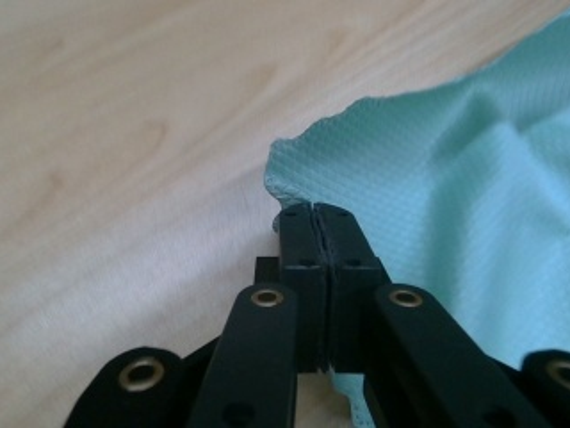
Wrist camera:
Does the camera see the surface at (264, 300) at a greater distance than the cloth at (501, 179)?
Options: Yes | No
No
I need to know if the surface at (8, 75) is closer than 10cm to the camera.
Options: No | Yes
No
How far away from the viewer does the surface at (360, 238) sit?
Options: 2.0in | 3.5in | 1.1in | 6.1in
3.5in
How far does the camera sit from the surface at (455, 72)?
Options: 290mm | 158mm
158mm
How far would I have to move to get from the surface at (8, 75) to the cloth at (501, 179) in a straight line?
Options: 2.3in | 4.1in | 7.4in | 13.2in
7.4in
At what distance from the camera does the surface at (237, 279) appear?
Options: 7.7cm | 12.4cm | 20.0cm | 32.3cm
12.4cm
